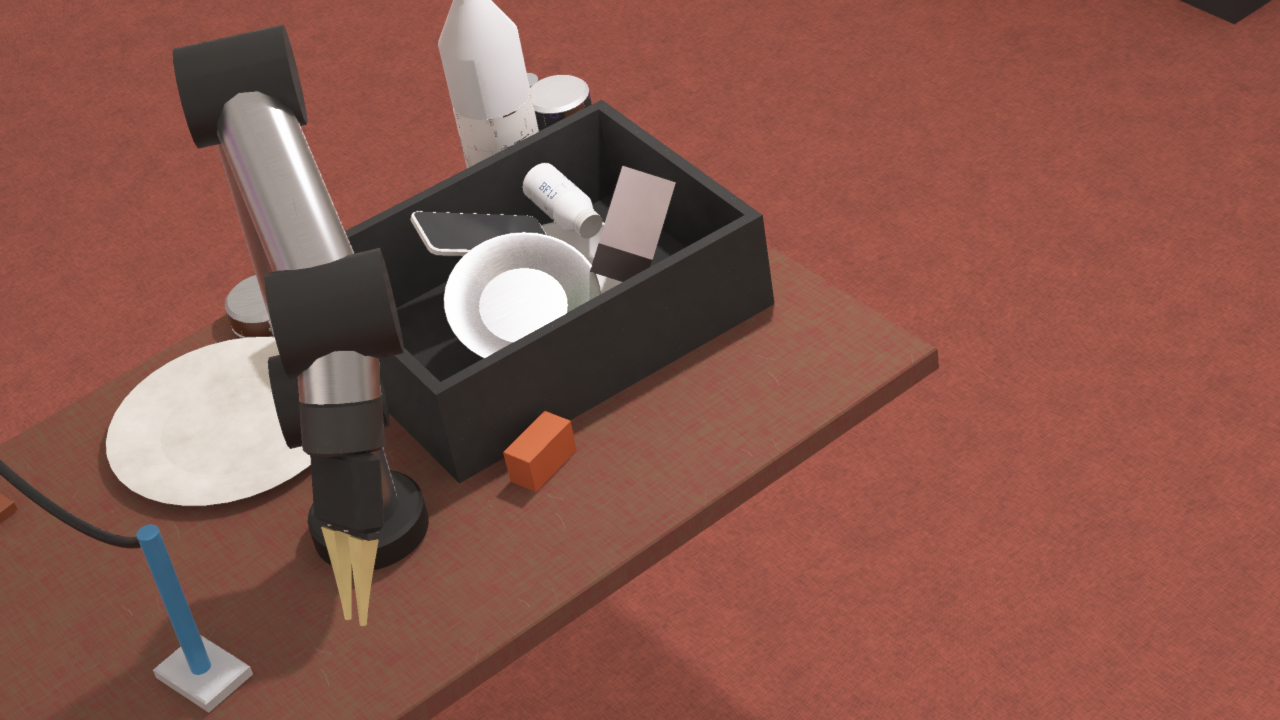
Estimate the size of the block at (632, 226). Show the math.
True size ≈ 11.4 cm
Edge pixels: (616, 279), (649, 174)
Apparent size = √((649 - 616)² + (279 - 174)²) = 110 px
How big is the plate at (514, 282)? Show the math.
True size ≈ 15.5 cm
Edge pixels: (448, 319), (575, 250)
Apparent size = √((575 - 448)² + (319 - 250)²) = 145 px
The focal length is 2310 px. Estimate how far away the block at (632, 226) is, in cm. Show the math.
Depth = focal length × true size / apparent size = 2310 × 11.4 / 110 = 239.4 cm
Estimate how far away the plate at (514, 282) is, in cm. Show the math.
Depth = focal length × true size / apparent size = 2310 × 15.5 / 145 = 246.9 cm
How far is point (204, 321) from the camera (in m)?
3.925
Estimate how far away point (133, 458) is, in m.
2.399
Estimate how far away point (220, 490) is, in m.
2.342
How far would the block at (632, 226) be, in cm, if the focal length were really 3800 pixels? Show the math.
Depth = focal length × true size / apparent size = 3800 × 11.4 / 110 = 393.8 cm
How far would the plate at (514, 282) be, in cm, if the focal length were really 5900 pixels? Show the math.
Depth = focal length × true size / apparent size = 5900 × 15.5 / 145 = 630.7 cm
